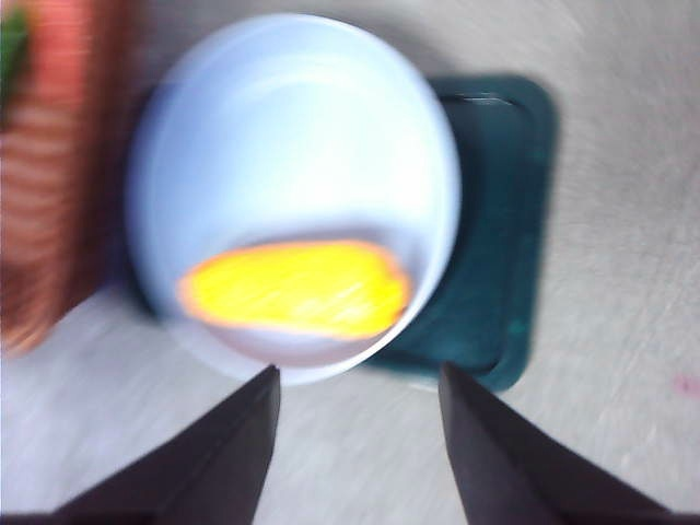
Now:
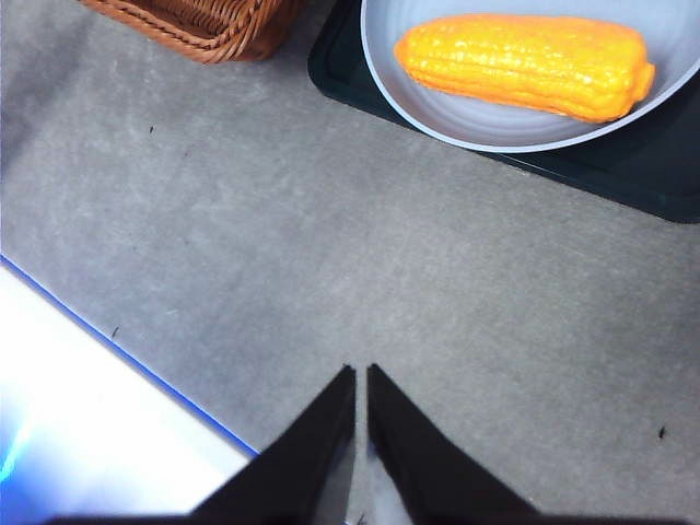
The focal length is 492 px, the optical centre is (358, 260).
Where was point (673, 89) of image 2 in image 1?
[432, 290]
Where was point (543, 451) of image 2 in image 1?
out of view
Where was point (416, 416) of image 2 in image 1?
on the gripper
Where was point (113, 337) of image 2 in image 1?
out of view
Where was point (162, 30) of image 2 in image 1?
out of view
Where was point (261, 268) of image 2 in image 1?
hidden
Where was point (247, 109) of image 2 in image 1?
[95, 346]
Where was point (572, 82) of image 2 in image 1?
[335, 318]
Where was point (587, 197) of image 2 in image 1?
[409, 382]
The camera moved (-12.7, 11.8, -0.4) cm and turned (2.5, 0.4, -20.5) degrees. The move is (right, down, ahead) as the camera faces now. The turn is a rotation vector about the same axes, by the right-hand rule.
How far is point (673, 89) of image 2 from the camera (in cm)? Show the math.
Match in image 1: (432, 290)
Lens distortion: small
Corrected for the turn = (432, 290) rotated by (-2.5, -0.4, 20.5) degrees = (410, 335)
Parallax in x = 410 − 673 = -263 px
Pixels from centre = 410 − 358 = 52 px
Depth = (focal length × move right − pixels from centre × move ahead) / parallax = (492 × (-12.7) − 52 × (-0.4)) / (-263) = (-6248.4 − (-20.8)) / (-263) = -6227.6 / (-263) = 23.7 cm
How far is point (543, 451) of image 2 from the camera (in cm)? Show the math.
Match in image 1: out of view, so can't triangulate
Estimated depth ≈ 25.2 cm
